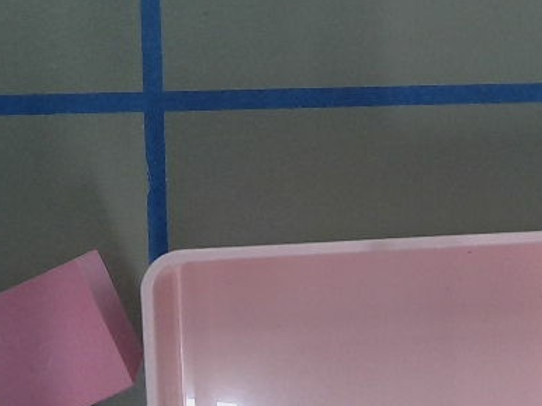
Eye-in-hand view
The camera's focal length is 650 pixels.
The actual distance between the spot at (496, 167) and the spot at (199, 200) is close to 6.4 inches.
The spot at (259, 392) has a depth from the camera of 13.4 inches.
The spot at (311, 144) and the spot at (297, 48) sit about 2.0 inches from each other.
